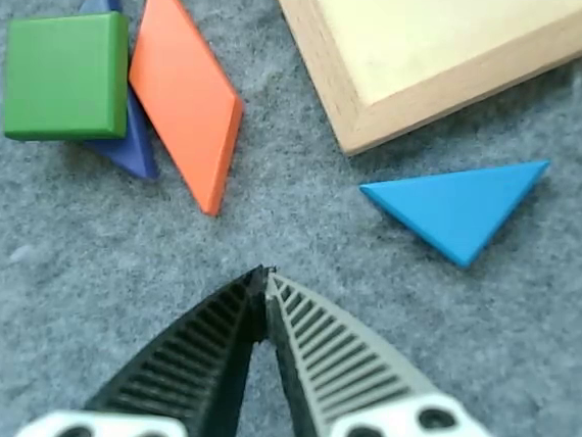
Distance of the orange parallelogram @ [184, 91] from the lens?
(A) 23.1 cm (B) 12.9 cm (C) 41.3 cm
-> (B) 12.9 cm
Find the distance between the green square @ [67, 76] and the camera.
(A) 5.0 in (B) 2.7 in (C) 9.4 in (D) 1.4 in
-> (A) 5.0 in
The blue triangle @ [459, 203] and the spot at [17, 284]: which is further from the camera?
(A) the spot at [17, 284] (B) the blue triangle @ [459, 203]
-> (A) the spot at [17, 284]
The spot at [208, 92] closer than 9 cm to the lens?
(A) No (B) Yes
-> (A) No
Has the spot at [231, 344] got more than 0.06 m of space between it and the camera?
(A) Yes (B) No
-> (A) Yes
